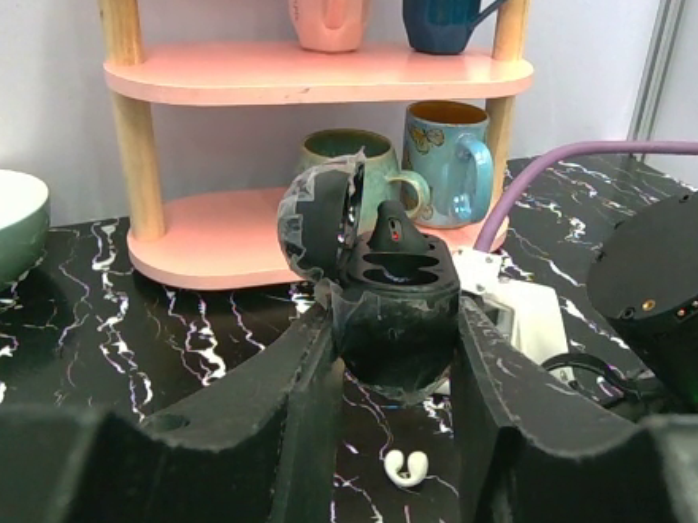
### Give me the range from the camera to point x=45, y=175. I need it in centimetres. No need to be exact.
66 centimetres

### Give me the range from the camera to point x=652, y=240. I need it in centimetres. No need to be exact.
20 centimetres

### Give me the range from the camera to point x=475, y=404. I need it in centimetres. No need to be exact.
9 centimetres

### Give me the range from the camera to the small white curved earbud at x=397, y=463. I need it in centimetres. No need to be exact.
41 centimetres

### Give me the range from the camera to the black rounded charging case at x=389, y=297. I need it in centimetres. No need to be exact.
11 centimetres

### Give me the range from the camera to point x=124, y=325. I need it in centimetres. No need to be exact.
54 centimetres

